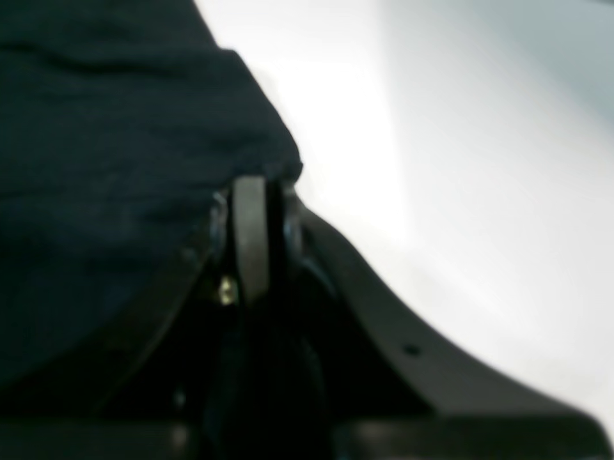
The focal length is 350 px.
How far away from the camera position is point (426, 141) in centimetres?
13.6

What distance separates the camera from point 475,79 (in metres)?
0.144

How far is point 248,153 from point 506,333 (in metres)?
0.107

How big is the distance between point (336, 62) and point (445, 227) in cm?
7.5

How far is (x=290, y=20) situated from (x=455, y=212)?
0.098 m

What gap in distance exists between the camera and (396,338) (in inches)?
2.39

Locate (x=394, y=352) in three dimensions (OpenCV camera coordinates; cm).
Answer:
(1.4, 2.0, 5.7)

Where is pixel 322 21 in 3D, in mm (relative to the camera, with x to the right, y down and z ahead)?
(6, -83, 141)

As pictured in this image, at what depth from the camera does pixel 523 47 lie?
5.91 inches

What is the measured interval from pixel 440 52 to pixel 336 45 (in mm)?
42

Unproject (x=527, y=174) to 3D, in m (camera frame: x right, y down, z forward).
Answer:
(0.081, -0.021, 0.139)

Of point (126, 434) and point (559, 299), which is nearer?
point (126, 434)

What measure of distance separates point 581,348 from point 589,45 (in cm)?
12.0

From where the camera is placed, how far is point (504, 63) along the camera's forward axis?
14.7 centimetres

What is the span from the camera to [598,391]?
0.126 m

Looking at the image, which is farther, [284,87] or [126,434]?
[284,87]

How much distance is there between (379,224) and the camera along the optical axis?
5.01 inches

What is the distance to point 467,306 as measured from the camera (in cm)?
12.6

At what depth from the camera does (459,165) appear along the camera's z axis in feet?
0.446

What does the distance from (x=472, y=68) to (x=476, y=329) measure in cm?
10.0

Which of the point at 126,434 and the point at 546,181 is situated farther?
the point at 546,181
